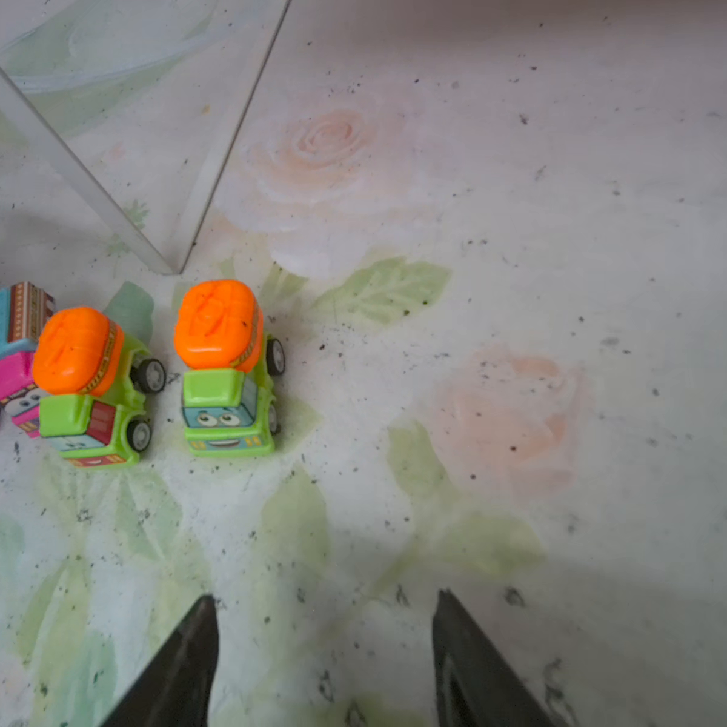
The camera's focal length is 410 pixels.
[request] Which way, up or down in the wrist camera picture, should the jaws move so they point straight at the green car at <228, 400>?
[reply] Up
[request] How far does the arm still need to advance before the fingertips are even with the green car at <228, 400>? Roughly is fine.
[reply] 46 mm
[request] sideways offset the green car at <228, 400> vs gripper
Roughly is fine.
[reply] Left by 27 mm
